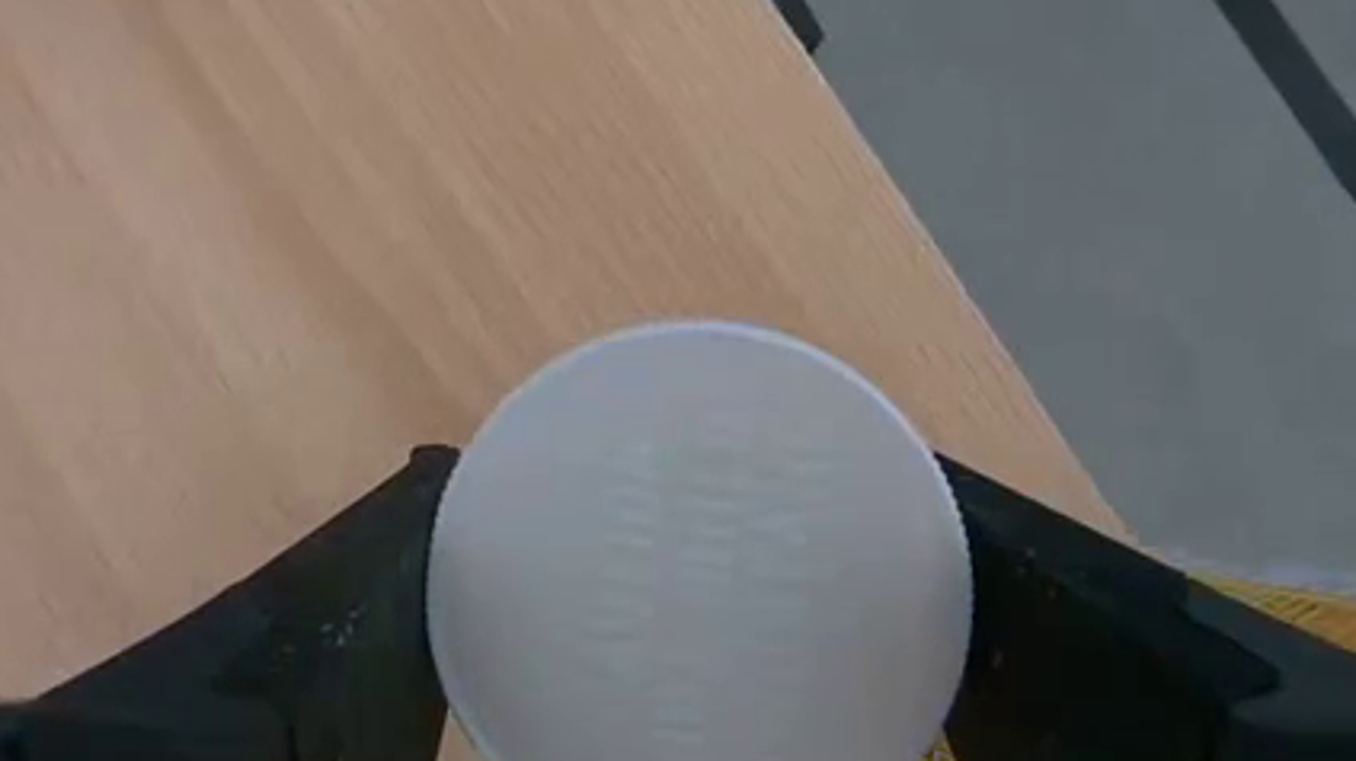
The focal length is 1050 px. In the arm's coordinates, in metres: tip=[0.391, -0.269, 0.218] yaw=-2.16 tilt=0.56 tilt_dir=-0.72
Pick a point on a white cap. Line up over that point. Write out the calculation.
White cap: at (705, 561)
Where the gripper would land: (696, 483)
Error right in the image ≈ -0.003 m
Error up in the image ≈ -0.007 m
Image right, in the arm's axes = (cos(yaw), sin(yaw)) = (cos(-2.16), sin(-2.16)) = (-0.556, -0.831)
Image up, in the arm's axes = (-sin(yaw), cos(yaw)) = (0.831, -0.556)
Move = error right · image right + error up · image up = -0.003 · (-0.556, -0.831) + (-0.007) · (0.831, -0.556) = (-0.004, 0.006) m
Target = tip + move = (0.391, -0.269) + (-0.004, 0.006) = (0.387, -0.263) m
Length of the move = √((-0.004)² + 0.006²) = 0.007 m
Lined up before moving (within 0.02 m)? 0.007 < 0.02, so yes
